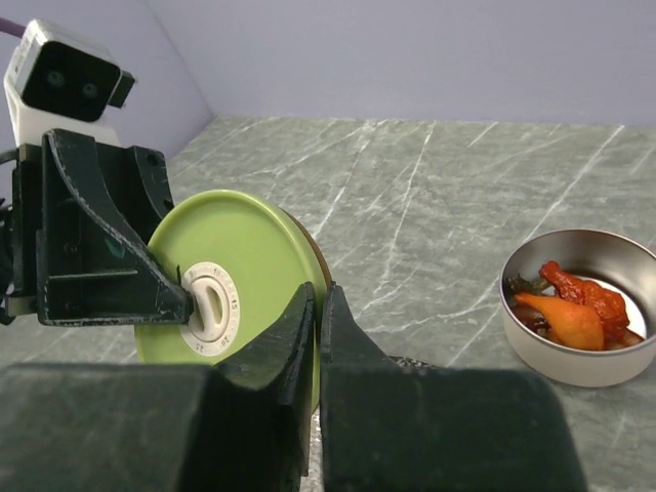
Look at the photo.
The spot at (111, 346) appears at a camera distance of 52.9 centimetres.
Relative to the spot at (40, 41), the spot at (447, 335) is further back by 18.0 centimetres.
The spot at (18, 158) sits 20.4 centimetres from the camera.
